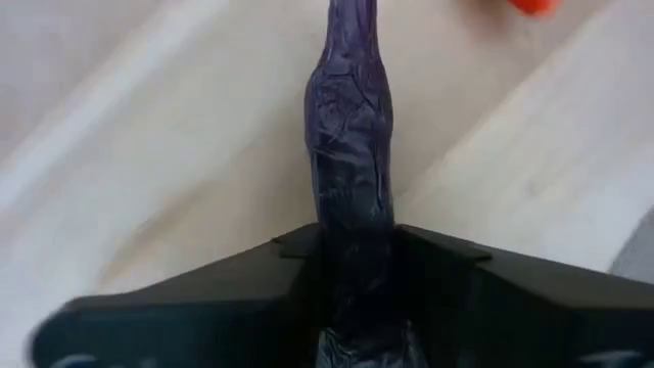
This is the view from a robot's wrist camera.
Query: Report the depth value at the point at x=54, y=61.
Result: 9.6 cm
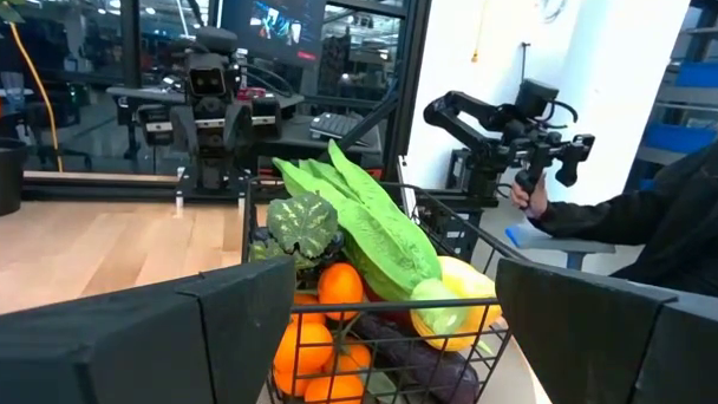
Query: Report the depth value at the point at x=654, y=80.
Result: 181.3 cm
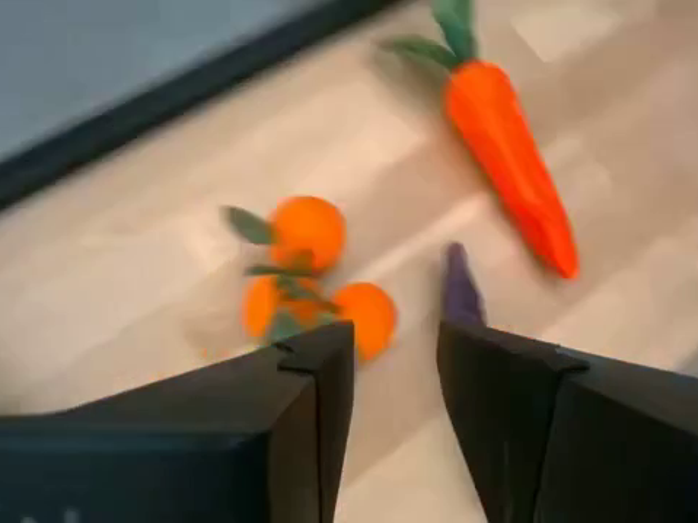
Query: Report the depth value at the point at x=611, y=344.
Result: 28.9 cm
